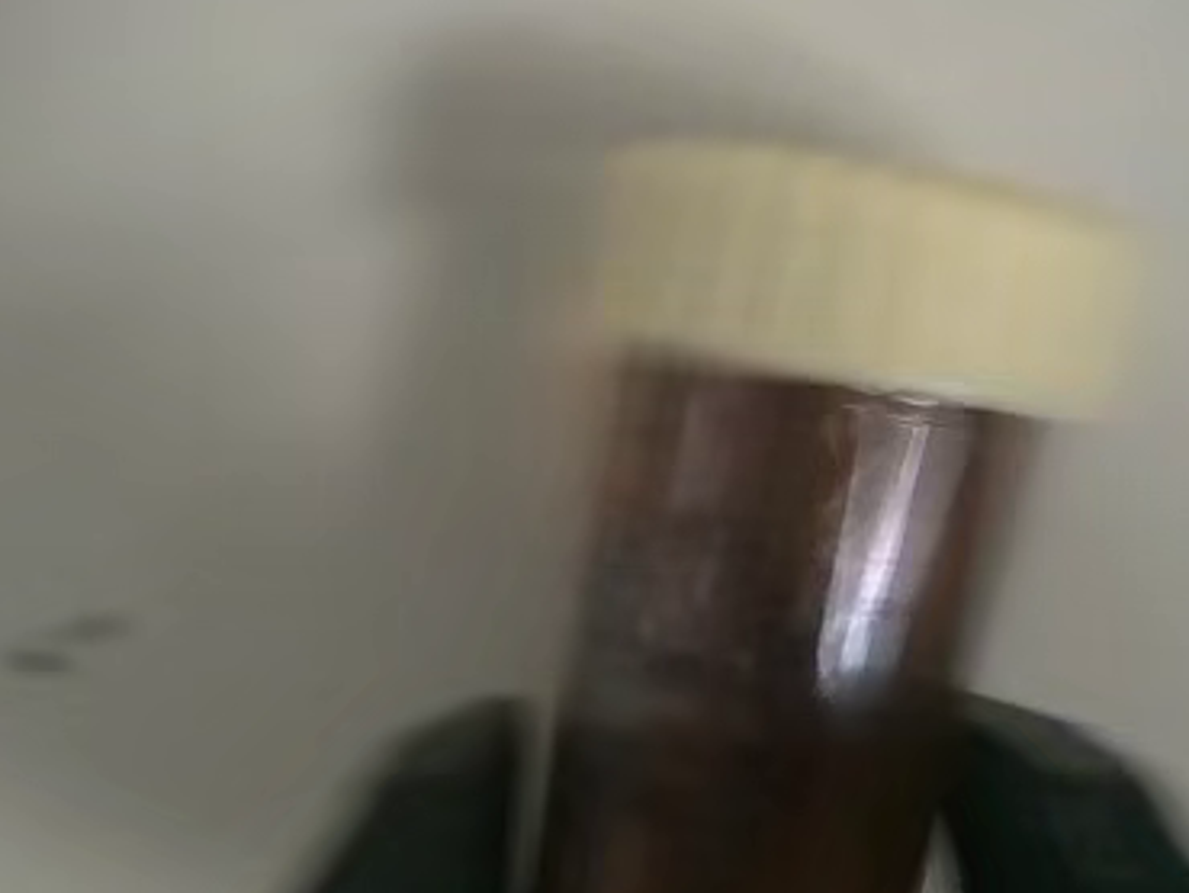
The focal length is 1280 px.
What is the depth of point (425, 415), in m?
0.10
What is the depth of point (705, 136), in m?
0.09
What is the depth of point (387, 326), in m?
0.10
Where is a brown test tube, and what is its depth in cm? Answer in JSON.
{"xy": [843, 338], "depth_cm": 7.6}
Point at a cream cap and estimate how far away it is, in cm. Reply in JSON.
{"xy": [766, 258], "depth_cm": 7.7}
